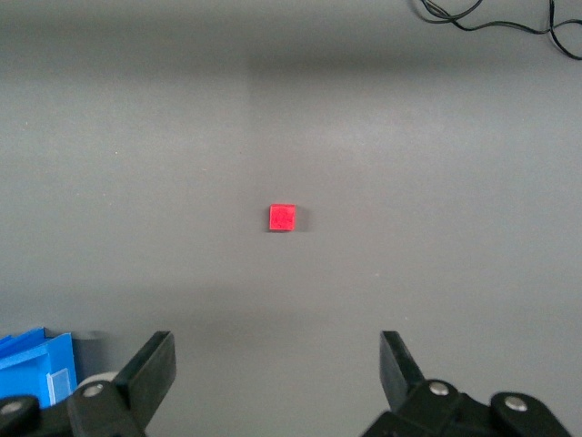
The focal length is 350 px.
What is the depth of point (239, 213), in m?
0.56
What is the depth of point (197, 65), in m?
0.54
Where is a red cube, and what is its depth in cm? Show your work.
Pixel: (282, 218)
Endpoints: (282, 204), (282, 230)
Size in pixels = 230 − 204 = 26 px
Physical size ≈ 4.0 cm
Depth = focal length × physical size / size in pixels = 350 × 4.0 / 26 = 53.8 cm
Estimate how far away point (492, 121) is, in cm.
53.7
